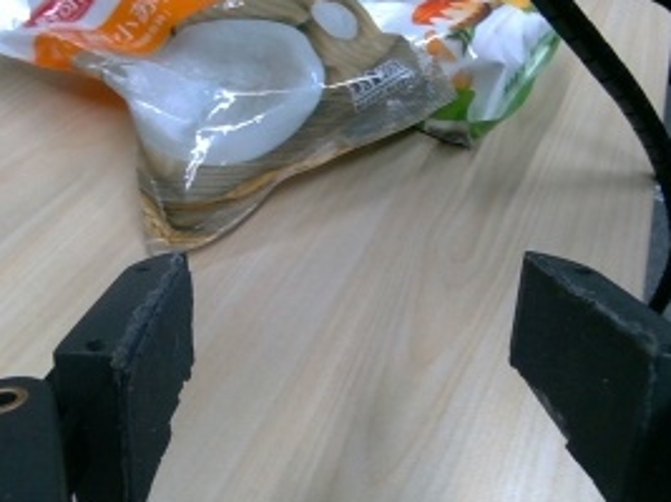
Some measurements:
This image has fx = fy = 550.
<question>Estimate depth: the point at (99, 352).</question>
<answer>2.6 in.</answer>
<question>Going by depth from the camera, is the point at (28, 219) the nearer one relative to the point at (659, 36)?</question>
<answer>Yes.</answer>
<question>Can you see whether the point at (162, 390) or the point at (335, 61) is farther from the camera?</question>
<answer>The point at (335, 61).</answer>
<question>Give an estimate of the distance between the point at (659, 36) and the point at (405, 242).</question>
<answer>10.4 in.</answer>
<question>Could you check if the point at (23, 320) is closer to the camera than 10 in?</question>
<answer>Yes.</answer>
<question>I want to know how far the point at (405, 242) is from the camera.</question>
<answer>8.9 in.</answer>
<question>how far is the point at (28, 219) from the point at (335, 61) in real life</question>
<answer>5.6 in.</answer>
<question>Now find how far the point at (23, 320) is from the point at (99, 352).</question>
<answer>5.6 in.</answer>
